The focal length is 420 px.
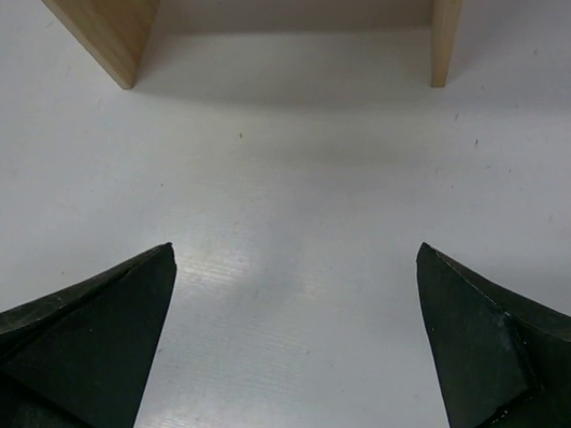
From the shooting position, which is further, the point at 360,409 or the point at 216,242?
the point at 216,242

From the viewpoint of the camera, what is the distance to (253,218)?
0.448 meters

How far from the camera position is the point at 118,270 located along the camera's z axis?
121 mm

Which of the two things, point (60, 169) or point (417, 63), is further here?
point (60, 169)

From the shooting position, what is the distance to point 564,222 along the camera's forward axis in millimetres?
378

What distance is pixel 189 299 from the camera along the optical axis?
0.432 metres

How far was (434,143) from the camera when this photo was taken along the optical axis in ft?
1.421

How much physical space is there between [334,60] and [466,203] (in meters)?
0.228

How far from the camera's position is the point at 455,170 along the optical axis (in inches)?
16.47

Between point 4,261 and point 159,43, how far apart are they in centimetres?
32.7

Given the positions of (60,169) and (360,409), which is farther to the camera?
(60,169)

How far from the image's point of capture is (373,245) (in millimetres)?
410

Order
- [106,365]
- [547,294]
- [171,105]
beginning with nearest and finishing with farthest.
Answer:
[106,365] → [547,294] → [171,105]

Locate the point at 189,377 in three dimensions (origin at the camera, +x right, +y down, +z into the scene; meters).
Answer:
(-0.090, 0.154, 0.405)

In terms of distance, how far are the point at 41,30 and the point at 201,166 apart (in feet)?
1.199

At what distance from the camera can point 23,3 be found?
0.658 metres

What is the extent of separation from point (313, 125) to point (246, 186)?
0.332ft

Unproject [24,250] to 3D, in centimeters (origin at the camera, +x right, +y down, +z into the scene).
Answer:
(-29.7, 4.1, 49.6)

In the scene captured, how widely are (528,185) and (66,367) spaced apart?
42.1 cm

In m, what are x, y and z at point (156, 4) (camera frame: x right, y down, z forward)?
(-0.178, -0.289, 0.586)

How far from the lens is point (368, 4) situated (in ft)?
1.695

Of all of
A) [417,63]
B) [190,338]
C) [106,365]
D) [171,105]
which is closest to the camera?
[106,365]

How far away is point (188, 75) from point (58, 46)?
0.219m
